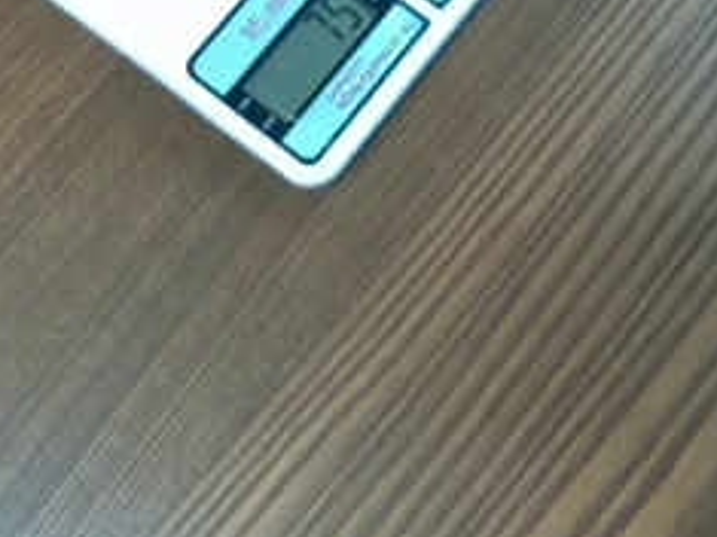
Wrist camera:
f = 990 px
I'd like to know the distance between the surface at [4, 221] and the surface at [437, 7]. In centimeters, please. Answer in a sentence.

A string stretched from the surface at [4, 221] to the surface at [437, 7] would measure 16.6 centimeters.

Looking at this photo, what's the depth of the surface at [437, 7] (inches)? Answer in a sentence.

The depth of the surface at [437, 7] is 13.3 inches.

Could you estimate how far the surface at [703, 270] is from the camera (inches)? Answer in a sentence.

The camera sees the surface at [703, 270] at a depth of 13.2 inches.

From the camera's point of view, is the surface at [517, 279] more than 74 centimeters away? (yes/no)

no

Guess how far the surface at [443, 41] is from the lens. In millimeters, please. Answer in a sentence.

The distance between the lens and the surface at [443, 41] is 351 millimeters.

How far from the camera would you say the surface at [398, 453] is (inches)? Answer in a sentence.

The depth of the surface at [398, 453] is 13.0 inches.

